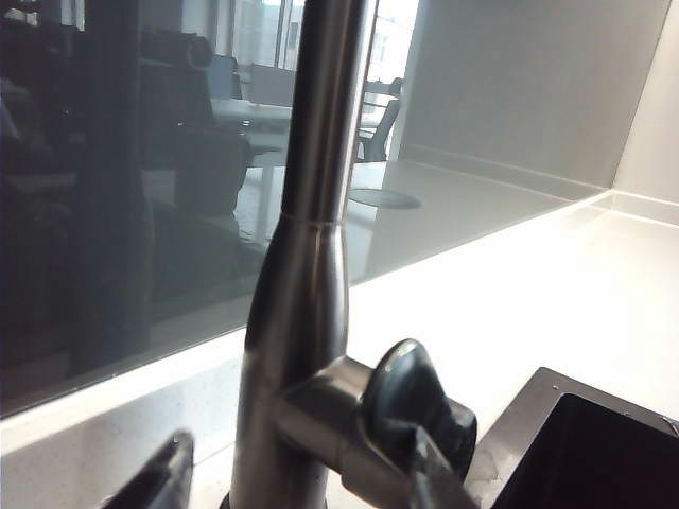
(1) Looking down the gripper's axis, how far ahead of the tips is the tall steel faucet?
Solution: 53 mm
(2) Is the arm lined up on the tall steel faucet, give or take 30 mm? Return a boolean.
Solution: false
